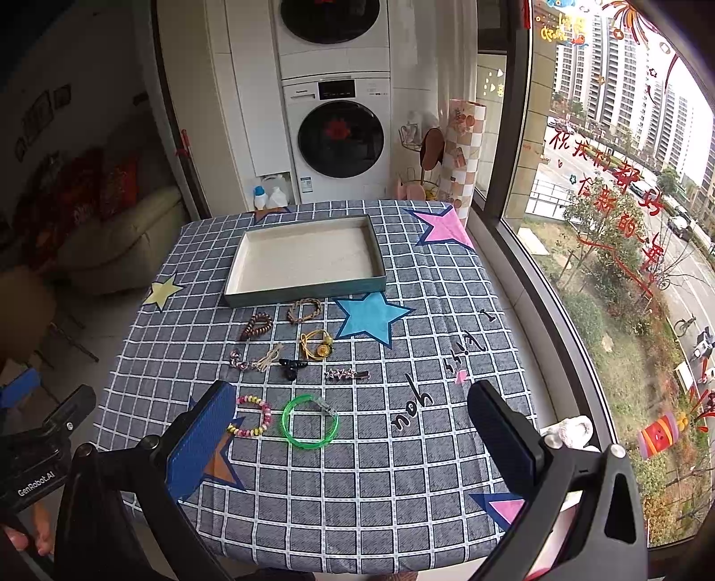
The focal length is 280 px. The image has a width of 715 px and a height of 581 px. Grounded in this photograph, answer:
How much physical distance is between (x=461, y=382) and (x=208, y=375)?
0.386m

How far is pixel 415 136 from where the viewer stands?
1.261 metres

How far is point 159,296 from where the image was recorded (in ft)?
1.695

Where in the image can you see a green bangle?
[309,421]

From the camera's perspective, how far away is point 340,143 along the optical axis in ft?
4.535

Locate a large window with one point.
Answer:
[625,223]

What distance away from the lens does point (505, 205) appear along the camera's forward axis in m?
1.199

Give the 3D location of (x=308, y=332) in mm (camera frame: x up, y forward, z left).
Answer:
(-43, 436, 66)

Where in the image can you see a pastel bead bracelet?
(253, 415)

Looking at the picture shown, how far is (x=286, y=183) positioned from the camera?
1.616 meters

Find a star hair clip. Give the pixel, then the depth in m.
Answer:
(348,374), 0.377 m

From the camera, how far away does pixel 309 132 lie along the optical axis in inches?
52.58

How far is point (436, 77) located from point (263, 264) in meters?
1.475

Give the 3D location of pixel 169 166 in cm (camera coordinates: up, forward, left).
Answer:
(80.7, 118.9, 104.5)

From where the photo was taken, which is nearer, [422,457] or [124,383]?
[422,457]

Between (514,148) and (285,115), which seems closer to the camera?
(514,148)

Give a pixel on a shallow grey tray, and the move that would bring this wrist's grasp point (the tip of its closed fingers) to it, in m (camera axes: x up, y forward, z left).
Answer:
(308, 292), offset (0.058, 0.337, 0.072)

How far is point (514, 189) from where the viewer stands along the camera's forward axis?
44.34 inches

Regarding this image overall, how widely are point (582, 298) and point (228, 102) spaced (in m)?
1.851

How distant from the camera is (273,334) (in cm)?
43.7

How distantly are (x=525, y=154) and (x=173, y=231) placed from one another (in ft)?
6.147
